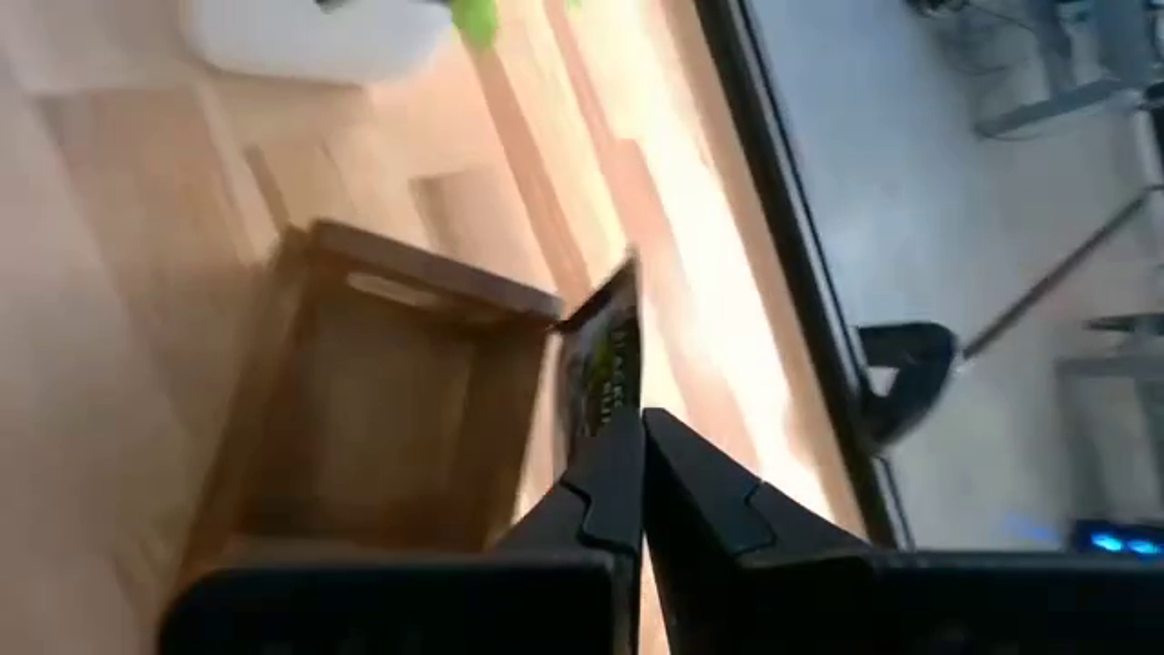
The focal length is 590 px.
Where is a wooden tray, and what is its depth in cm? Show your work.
Location: (373, 446)
Edges: (236, 394), (517, 478)
Span in pixels = √((517 − 236)² + (478 − 394)²) = 293 px
Actual span ≈ 8.9 cm
Depth = focal length × actual span ÷ span in pixels = 590 × 8.9 ÷ 293 = 17.9 cm
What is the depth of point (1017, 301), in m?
2.374
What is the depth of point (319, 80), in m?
0.192
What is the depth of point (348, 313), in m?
0.192
